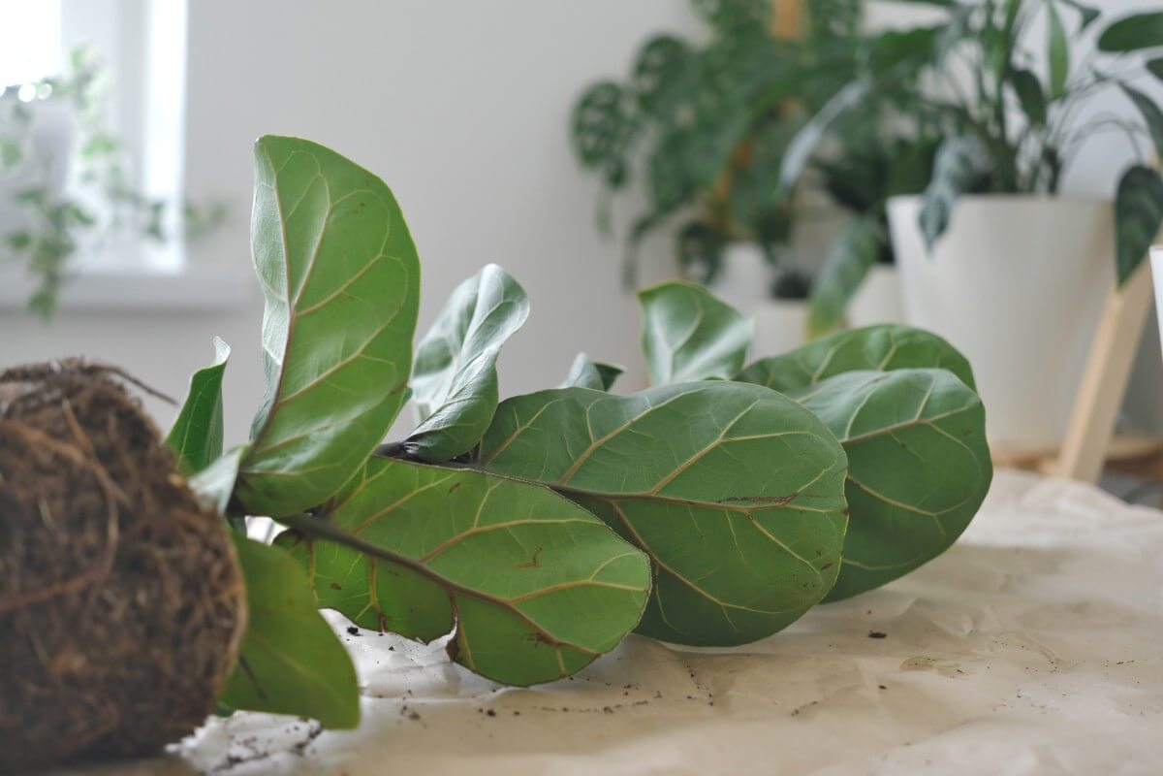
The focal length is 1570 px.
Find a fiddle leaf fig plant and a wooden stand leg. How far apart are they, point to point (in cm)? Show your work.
Fiddle leaf fig plant: at (547, 462), depth ≈ 79.1 cm
Wooden stand leg: at (1106, 379), depth ≈ 149.9 cm
Gap across the image ≈ 51.9 cm
Depth gap = 149.9 - 79.1 = 70.8 cm
Total distance = sqrt(gap across the image^2 + depth gap^2) = sqrt(51.9^2 + 70.8^2) = 87.8 cm
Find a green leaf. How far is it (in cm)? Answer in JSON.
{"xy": [326, 321], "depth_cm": 73.0}
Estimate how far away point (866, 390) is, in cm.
86.8
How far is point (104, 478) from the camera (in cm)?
66.4
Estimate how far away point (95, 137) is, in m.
1.956
